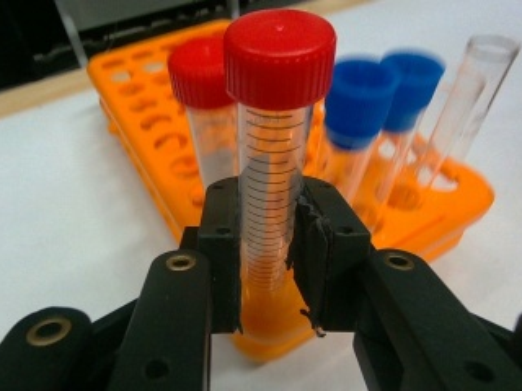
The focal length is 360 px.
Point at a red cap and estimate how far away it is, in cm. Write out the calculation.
Position in the image: (279, 39)
Edges: (225, 59), (333, 59)
Apparent span = 333 - 225 = 108 px
Actual span ≈ 1.8 cm
Depth = focal length × actual span / apparent span = 360 × 1.8 / 108 = 6.0 cm
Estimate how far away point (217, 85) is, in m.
0.085
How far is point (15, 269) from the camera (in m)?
0.194
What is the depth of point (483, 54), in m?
0.115
